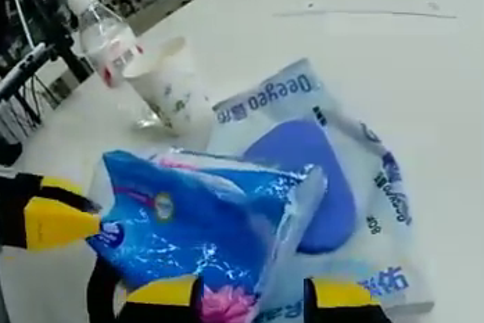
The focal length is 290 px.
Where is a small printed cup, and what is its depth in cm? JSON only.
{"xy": [164, 79], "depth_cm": 24.5}
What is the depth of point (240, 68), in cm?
35.2
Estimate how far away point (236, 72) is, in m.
0.348
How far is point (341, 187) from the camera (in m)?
0.171
